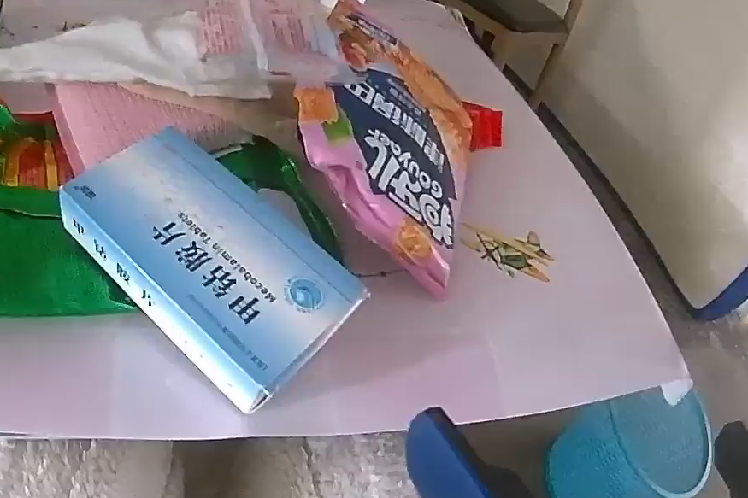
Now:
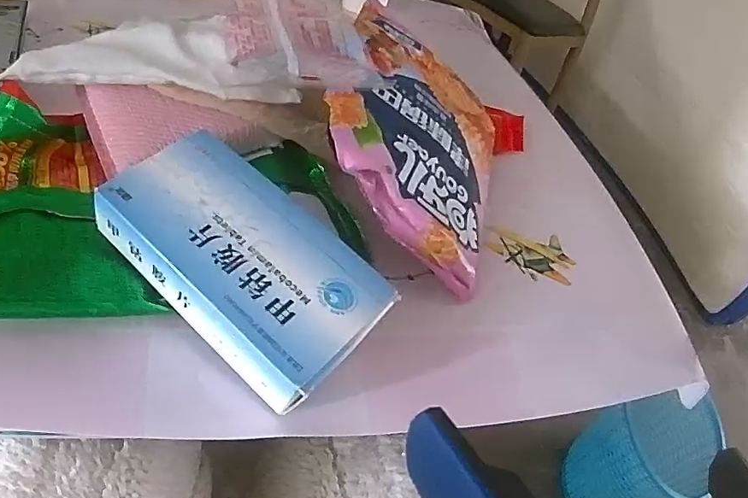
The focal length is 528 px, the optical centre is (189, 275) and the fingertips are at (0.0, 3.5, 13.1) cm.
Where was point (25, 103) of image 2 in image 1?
out of view
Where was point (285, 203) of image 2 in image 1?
[253, 200]
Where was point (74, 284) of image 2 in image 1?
[41, 283]
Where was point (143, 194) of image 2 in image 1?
[107, 192]
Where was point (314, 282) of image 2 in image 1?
[280, 280]
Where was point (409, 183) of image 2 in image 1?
[381, 178]
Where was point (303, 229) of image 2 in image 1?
[270, 226]
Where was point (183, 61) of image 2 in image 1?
[152, 58]
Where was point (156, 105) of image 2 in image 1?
[125, 102]
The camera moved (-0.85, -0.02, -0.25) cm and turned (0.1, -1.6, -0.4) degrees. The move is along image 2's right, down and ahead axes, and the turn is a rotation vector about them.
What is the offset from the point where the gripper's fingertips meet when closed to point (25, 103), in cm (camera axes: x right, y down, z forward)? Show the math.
Same point in image 1: out of view, so can't triangulate
Estimated depth ≈ 30.1 cm
Right of the camera ≈ -10.1 cm
Down from the camera ≈ -10.6 cm
Offset = (right, down, depth) − fingertips = (-10.1, -10.6, 30.1) − (0.0, 3.5, 13.1) = (-10.1, -14.1, 17.0) cm
Would closing now pinch that exact spot? no
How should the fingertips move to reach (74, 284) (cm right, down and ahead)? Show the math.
Same point in image 1: (41, 283)
Lens distortion: too large to triangulate
Estimated depth ≈ 25.1 cm
Right of the camera = (x − centre x) × depth ÷ focal length = (74 − 189) × 25.1 ÷ 528 = -5.5 cm
Down from the camera = (y − centre y) × depth ÷ focal length = (284 − 275) × 25.1 ÷ 528 = 0.4 cm
Offset = (right, down, depth) − fingertips = (-5.5, 0.4, 25.1) − (0.0, 3.5, 13.1) = (-5.5, -3.1, 12.0) cm
Would closing now pinch that exact spot? no
